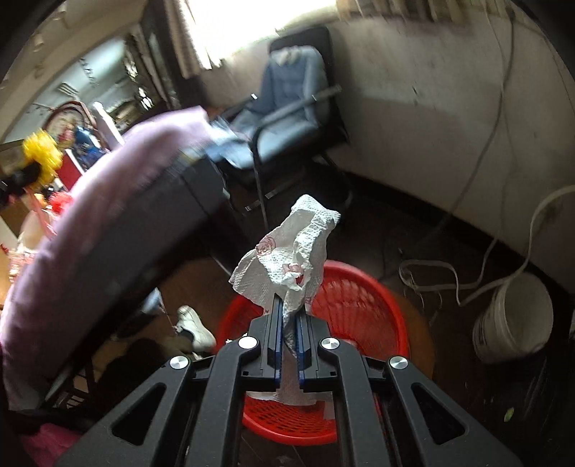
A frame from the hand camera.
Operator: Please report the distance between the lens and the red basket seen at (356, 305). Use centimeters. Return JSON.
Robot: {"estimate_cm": 25.4}
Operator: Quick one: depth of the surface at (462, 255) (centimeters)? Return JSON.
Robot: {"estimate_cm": 72.3}
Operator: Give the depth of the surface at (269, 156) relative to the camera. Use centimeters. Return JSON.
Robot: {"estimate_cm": 66.7}
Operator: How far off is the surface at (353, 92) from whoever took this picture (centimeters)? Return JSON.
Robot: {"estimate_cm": 71.0}
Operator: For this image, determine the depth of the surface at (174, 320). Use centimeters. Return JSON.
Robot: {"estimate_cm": 94.8}
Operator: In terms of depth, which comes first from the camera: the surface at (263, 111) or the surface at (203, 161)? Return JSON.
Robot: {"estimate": "surface at (203, 161)"}
